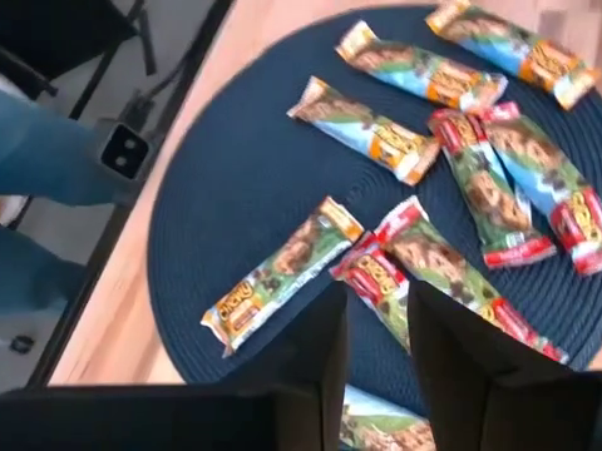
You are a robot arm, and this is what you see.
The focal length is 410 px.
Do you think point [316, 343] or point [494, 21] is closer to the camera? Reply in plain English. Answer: From the camera's viewpoint, the closer of point [316, 343] and point [494, 21] is point [316, 343].
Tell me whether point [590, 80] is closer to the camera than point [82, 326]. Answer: yes
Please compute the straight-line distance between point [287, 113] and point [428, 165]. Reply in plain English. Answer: Measured point to point, point [287, 113] and point [428, 165] are 0.142 m apart.
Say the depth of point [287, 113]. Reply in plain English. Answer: Along the camera's viewing axis, point [287, 113] is 0.368 m out.
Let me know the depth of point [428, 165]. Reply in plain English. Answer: Measured from the camera, point [428, 165] is 0.293 m away.
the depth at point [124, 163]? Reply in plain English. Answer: The distance between the camera and point [124, 163] comes out to 0.392 m.
